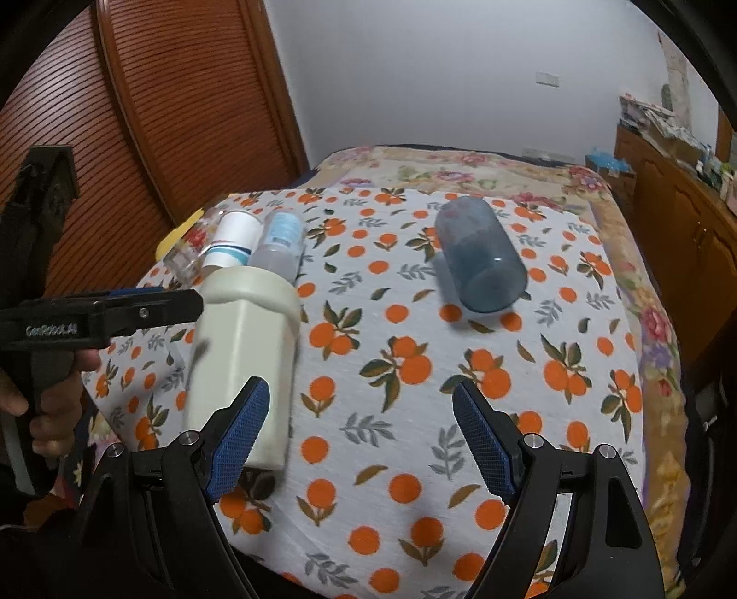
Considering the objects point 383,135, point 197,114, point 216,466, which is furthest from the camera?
point 383,135

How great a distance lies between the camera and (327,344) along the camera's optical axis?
0.799 ft

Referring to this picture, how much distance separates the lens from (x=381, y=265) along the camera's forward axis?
0.982ft

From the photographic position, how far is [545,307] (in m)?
0.23

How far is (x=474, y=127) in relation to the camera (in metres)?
1.64

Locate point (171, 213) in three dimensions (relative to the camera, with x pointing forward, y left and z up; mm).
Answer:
(756, 632, 307)

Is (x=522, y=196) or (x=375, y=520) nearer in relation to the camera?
(x=375, y=520)

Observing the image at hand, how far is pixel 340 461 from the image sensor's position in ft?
0.57

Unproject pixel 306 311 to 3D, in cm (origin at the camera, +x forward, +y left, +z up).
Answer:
(27.4, 5.3, -0.5)

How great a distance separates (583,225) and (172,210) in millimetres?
1068

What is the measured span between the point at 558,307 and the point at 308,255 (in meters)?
0.28

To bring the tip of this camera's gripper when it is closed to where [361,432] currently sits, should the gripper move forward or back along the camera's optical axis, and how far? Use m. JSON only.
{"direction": "forward", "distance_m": 0.058}

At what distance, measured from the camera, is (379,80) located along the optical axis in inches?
62.31

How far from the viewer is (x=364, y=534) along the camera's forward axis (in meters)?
0.14

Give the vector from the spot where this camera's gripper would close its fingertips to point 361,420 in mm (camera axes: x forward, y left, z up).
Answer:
(64, 0, -47)

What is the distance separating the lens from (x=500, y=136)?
63.08 inches

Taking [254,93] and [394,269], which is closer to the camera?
[394,269]

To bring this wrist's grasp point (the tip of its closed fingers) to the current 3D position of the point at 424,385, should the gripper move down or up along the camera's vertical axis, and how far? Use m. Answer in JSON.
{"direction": "down", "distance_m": 0.023}

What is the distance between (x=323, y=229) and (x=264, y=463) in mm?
296

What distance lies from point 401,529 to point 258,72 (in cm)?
149.4

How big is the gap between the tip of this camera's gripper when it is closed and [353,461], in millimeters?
84

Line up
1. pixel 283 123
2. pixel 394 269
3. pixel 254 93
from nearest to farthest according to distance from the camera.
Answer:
pixel 394 269
pixel 254 93
pixel 283 123

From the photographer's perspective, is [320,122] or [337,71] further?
[320,122]

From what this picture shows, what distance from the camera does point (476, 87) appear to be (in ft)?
4.56

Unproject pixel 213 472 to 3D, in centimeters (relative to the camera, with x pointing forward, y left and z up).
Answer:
(6.1, 4.1, -4.7)

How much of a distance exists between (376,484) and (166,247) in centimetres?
72.4

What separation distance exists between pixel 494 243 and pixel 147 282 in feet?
1.63
